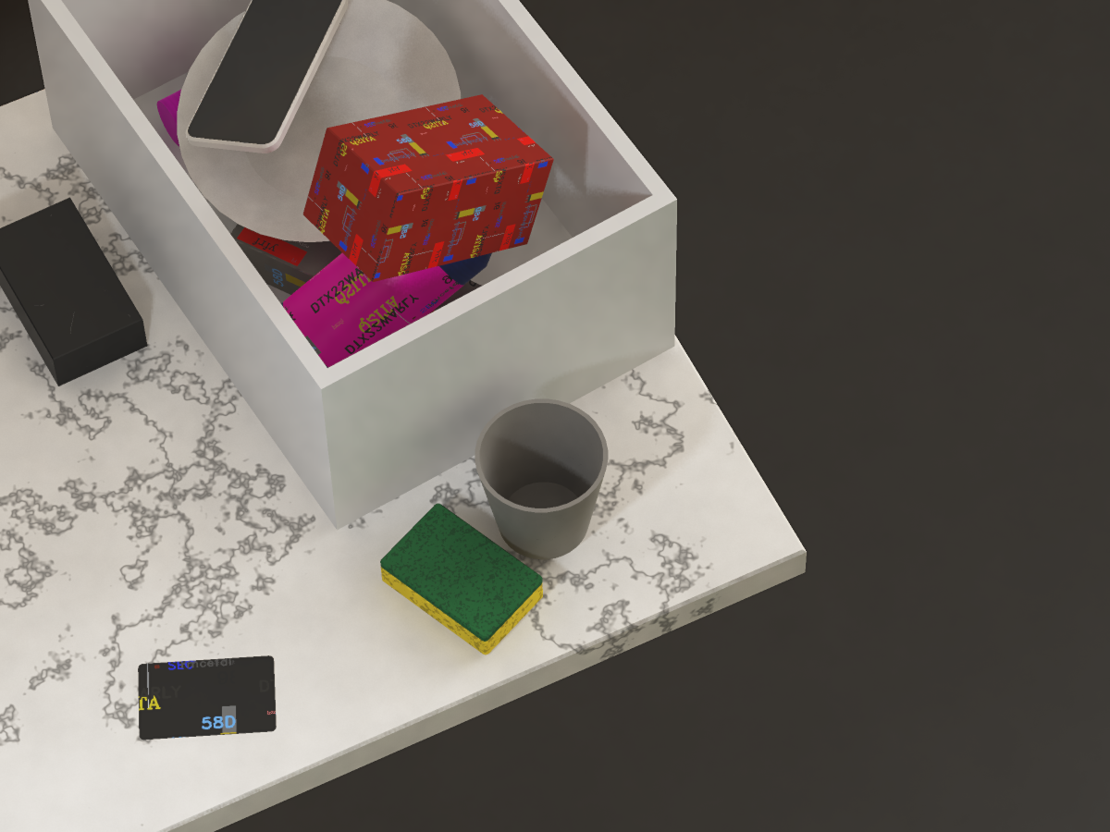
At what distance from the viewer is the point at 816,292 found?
12.823 feet

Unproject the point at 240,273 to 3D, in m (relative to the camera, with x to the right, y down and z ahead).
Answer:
(-0.195, -0.089, 2.667)

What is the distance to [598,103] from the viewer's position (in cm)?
273.3

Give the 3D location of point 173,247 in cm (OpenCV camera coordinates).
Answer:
(-24.8, -11.0, 278.9)

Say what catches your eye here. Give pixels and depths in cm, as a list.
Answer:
- card (206, 697): 270.1 cm

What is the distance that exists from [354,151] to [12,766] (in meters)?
0.440

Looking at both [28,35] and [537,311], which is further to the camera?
[28,35]

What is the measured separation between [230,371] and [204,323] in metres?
0.036

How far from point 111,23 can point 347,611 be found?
1.447 ft

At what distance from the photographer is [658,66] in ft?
13.277

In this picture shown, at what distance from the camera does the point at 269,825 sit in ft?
11.911

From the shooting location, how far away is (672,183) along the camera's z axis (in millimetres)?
3975

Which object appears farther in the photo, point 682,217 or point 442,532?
point 682,217

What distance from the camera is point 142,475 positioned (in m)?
2.789

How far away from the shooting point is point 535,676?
2717 mm

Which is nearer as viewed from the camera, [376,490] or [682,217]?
[376,490]

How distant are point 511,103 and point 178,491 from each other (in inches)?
13.51

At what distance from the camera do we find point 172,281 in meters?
2.839
